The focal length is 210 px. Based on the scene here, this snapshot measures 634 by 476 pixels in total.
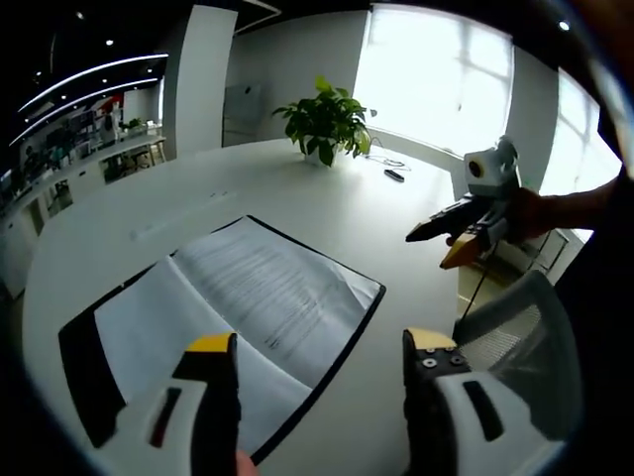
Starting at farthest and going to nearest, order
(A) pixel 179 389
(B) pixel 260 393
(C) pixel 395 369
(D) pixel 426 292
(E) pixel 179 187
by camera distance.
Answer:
(E) pixel 179 187
(D) pixel 426 292
(C) pixel 395 369
(B) pixel 260 393
(A) pixel 179 389

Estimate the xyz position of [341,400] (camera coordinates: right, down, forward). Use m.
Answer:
(0.022, 0.168, 0.168)

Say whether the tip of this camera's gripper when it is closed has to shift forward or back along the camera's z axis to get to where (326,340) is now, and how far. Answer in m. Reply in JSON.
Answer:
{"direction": "forward", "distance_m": 0.105}

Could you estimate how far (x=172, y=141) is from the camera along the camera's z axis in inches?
77.33

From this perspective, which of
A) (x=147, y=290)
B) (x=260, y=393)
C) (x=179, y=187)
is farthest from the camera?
(x=179, y=187)

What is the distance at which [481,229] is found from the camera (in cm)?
17.7

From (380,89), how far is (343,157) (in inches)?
61.93

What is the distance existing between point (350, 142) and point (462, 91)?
1.891 m

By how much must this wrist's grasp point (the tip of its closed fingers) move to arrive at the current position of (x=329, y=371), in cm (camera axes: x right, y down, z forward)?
(0.7, 8.5, 7.7)

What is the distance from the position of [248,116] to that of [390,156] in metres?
2.419

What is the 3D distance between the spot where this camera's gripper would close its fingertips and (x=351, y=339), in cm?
13.3

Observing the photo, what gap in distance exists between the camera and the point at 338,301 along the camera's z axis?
267 millimetres

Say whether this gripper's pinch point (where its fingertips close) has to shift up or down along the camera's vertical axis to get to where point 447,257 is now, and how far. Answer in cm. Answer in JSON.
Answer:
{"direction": "up", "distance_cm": 3.9}

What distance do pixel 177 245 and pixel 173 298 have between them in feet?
0.451

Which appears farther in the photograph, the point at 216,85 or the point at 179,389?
the point at 216,85

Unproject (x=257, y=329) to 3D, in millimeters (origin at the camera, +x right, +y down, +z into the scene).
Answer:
(-72, 106, 217)

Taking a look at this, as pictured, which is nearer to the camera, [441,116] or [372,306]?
[372,306]

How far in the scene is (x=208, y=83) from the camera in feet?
6.065

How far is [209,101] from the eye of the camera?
2031mm

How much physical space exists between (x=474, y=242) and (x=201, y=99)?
2993mm

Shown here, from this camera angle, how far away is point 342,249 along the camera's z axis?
0.385 meters

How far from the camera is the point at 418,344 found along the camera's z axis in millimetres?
84

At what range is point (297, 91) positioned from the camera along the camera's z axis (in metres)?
2.261

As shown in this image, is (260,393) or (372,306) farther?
(372,306)

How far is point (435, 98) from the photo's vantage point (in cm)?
160.6

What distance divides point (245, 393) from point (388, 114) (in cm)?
251.7

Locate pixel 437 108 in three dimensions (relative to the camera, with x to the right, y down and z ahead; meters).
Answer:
(1.255, -1.381, 1.652)
